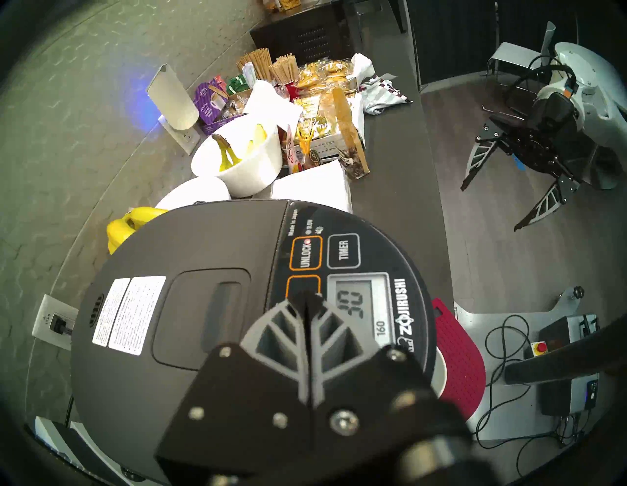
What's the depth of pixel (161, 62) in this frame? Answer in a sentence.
It's roughly 498mm from the lens.
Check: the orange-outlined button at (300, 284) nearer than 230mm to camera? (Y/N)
Y
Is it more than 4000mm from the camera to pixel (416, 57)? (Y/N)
N
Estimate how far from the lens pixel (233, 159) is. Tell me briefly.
Roughly 463mm.
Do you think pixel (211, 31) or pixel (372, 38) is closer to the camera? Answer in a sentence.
That would be pixel (211, 31).
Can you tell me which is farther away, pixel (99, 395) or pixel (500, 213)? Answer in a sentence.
Pixel (500, 213) is deeper.
